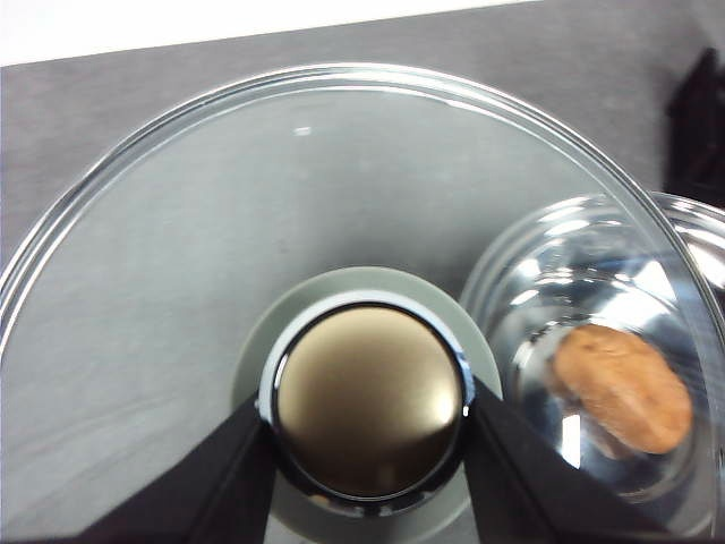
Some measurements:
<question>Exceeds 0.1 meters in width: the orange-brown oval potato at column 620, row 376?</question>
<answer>no</answer>
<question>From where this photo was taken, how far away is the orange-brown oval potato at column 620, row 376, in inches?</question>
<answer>approximately 13.1 inches</answer>
